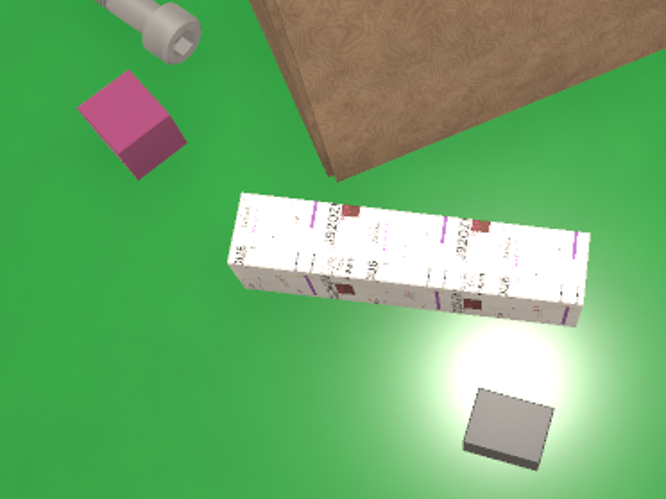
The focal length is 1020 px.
Question: What's the depth of the box seen at (x=410, y=260) in this frame?
Options: 75.6 inches | 10.5 inches | 39.2 inches | 20.3 inches
Answer: 20.3 inches

Question: how far is the box seen at (x=410, y=260) from the surface at (x=335, y=376) in real life
Options: 1.8 inches | 3.1 inches
Answer: 3.1 inches

Question: How long would a straight line from the surface at (x=88, y=72) to the surface at (x=128, y=31) be?
Options: 2.3 inches | 1.3 inches | 0.8 inches | 0.4 inches
Answer: 1.3 inches

Question: How far is the surface at (x=437, y=297) from where the picture was taken?
Options: 13.5 inches | 20.7 inches | 8.7 inches
Answer: 20.7 inches

Question: Quick check: how far is the surface at (x=437, y=297) from the bolt seen at (x=129, y=4)?
Options: 9.7 inches | 19.1 inches
Answer: 9.7 inches

Question: Depth-wise, which is further back, the surface at (x=128, y=31) or the surface at (x=376, y=54)?
Options: the surface at (x=376, y=54) | the surface at (x=128, y=31)
Answer: the surface at (x=128, y=31)

Question: Tell me how far into the scene the surface at (x=507, y=410) sits, measured from the camera.
Options: 19.7 inches | 50.7 inches | 12.3 inches | 31.6 inches
Answer: 19.7 inches

